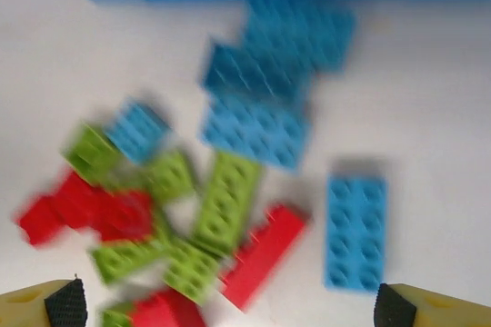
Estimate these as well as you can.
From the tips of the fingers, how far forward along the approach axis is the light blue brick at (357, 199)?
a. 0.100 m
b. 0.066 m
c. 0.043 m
a
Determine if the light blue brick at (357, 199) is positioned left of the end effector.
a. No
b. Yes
a
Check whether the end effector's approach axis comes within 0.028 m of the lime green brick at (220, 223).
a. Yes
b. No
b
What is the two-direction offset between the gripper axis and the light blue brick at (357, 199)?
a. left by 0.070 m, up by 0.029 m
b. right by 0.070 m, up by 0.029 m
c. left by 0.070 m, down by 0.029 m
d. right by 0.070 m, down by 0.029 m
d
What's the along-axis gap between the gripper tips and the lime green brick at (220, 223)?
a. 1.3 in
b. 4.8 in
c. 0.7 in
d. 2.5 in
b
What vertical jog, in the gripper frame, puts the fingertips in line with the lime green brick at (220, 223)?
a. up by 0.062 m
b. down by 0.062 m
b
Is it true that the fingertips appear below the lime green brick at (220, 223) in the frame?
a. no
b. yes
b
